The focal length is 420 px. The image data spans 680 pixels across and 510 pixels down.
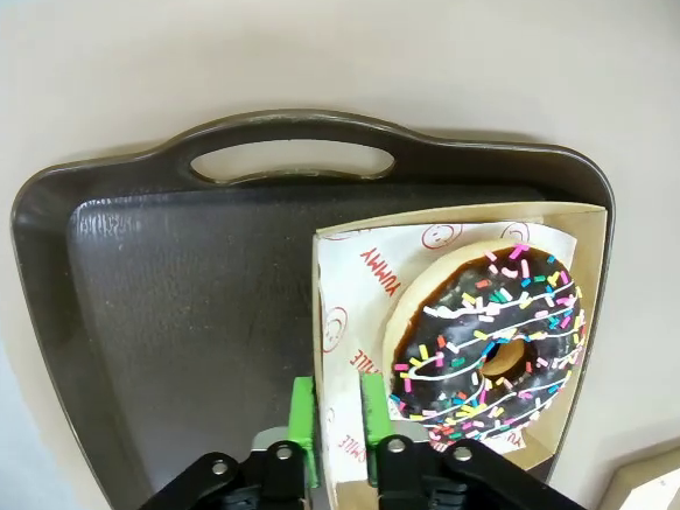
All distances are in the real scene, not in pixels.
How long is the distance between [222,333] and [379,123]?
5.07 inches

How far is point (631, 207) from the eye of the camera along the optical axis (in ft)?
0.612

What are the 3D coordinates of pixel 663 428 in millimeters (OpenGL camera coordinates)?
(248, -132, -236)

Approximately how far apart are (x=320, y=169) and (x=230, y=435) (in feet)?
0.524

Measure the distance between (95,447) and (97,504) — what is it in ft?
0.343

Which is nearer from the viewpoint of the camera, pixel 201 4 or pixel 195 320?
pixel 201 4

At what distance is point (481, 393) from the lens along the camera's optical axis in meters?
0.157

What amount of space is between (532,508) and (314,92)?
0.168 metres

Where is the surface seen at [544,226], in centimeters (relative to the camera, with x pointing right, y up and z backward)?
(8.7, 1.2, -16.5)

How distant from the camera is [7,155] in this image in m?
0.178

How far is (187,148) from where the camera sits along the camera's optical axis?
15.4cm

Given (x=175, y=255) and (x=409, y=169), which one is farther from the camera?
(x=175, y=255)

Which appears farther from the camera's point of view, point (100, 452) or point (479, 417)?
point (100, 452)

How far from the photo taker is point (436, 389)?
0.152 metres

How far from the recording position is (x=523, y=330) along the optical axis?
0.152 m

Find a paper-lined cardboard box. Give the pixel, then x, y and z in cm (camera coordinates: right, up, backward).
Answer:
(587, 233), at (10.9, 1.0, -16.4)

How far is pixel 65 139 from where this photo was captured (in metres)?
0.177

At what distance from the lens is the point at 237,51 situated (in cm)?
16.7
